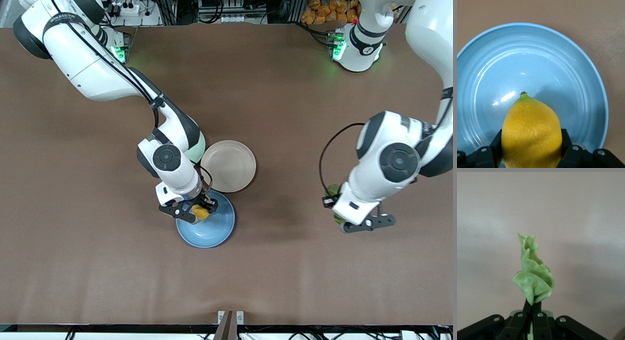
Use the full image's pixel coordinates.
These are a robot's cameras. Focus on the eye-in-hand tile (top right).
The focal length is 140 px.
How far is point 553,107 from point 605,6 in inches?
5.12

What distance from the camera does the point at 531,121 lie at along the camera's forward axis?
117 mm

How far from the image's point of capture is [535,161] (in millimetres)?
109

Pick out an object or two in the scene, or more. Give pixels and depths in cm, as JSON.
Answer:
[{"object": "blue plate", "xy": [482, 81], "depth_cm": 17.9}, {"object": "lemon", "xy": [532, 131], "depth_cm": 11.3}]

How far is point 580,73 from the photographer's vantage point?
0.146 meters

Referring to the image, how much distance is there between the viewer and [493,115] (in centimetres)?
18.4

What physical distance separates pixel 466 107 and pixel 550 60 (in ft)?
0.427

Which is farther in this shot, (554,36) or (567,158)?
(554,36)

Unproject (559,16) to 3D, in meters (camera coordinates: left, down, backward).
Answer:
(-0.022, -0.081, -0.162)

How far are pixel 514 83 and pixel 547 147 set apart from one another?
0.090 meters

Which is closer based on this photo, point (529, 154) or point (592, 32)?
point (529, 154)

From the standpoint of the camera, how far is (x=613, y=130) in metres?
0.158

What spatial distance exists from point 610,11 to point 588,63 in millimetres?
70

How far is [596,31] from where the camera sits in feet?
0.506

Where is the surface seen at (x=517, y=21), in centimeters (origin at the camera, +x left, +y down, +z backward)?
(3.1, -8.0, -17.3)

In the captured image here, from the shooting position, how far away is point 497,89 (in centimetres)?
17.8

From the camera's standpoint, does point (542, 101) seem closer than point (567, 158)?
No

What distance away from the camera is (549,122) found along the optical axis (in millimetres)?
122
